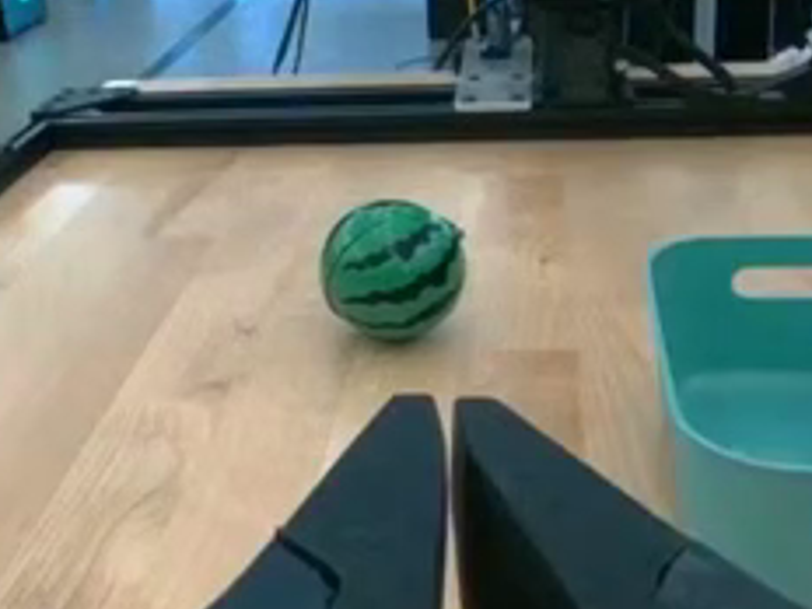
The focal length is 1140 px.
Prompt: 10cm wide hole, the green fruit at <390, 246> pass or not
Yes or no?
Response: yes

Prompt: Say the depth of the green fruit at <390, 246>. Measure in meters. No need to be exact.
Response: 0.46m

